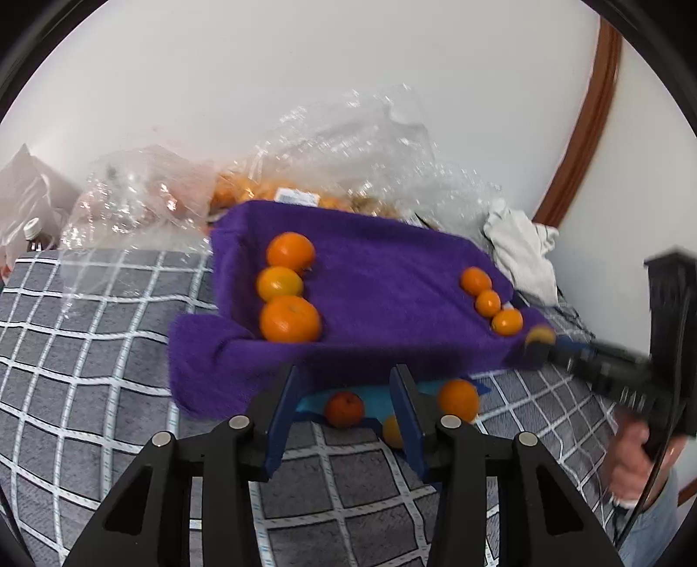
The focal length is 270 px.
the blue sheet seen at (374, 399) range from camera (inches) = 6.8
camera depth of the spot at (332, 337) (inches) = 8.0
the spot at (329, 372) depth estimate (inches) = 6.1
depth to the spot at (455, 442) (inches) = 2.6
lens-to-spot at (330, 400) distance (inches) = 5.9
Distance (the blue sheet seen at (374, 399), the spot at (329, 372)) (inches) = 1.6
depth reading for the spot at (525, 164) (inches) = 18.3
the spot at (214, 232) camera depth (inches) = 8.6
